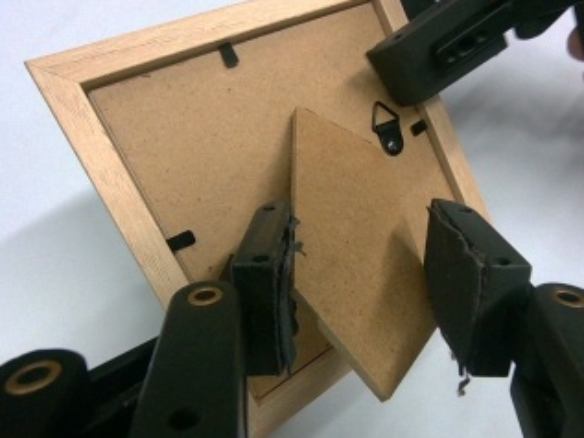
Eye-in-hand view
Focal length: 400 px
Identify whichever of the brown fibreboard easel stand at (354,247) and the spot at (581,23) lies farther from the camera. It would be the spot at (581,23).
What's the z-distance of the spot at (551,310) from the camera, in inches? It's about 2 inches away.
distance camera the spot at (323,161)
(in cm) The camera is 10 centimetres from the spot at (323,161).
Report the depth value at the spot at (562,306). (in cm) It's 6 centimetres away.
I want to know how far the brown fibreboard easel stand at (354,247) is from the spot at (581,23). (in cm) About 14 centimetres.
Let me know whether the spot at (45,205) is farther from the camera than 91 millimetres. yes
